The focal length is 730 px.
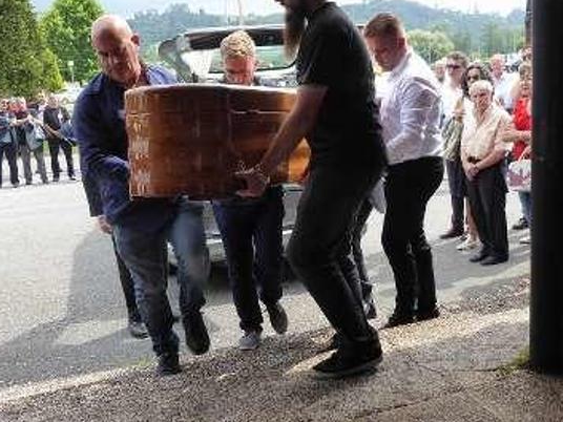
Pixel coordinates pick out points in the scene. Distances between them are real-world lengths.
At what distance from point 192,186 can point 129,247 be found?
86 centimetres

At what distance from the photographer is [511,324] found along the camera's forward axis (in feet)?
11.8

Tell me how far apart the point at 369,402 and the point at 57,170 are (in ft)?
47.7

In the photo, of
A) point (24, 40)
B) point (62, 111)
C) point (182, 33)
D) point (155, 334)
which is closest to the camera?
point (155, 334)

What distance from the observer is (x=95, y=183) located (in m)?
4.00

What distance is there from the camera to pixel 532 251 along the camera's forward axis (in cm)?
286

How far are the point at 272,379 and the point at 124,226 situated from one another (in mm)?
1058

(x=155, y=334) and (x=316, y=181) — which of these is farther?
(x=155, y=334)

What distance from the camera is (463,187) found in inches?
290

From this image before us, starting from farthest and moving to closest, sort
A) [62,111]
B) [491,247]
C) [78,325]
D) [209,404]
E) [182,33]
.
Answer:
[62,111], [182,33], [491,247], [78,325], [209,404]

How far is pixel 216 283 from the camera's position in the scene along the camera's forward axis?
6256mm

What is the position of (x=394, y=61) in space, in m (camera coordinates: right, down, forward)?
(0.66, -0.88, 4.28)

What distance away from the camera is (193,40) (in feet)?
26.2

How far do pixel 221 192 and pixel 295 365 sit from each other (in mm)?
968

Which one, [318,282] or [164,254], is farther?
[164,254]

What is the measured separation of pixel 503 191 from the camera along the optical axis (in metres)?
6.47

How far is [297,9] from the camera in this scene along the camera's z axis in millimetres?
3014

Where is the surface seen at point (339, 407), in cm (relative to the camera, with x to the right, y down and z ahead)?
(22, 75, 280)

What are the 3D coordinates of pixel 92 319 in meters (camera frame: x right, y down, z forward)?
(-1.42, 0.82, 5.65)

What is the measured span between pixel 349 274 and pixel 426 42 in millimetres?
72233

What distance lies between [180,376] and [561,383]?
1.74 m

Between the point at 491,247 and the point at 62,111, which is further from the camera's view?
the point at 62,111

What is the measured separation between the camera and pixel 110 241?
8.55 metres
